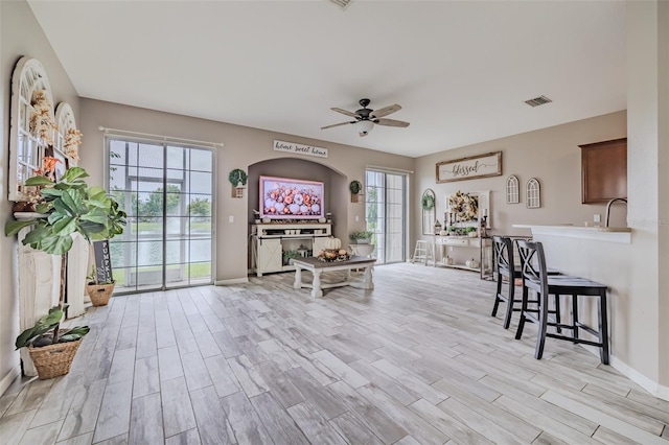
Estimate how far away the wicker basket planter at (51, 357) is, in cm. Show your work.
Endpoints: (28, 349), (81, 341)
True size ≈ 39.1 cm
Size in the image = √((81 - 28)² + (349 - 341)²) = 54 px
Focal length ≈ 290 px
Depth = focal length · true size / size in the image = 290 · 39.1 / 54 = 210.0 cm
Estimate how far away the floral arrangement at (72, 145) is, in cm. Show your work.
Endpoints: (74, 128), (69, 160)
True size ≈ 36.8 cm
Size in the image = √((74 - 69)² + (160 - 128)²) = 32 px
Depth = focal length · true size / size in the image = 290 · 36.8 / 32 = 333.5 cm
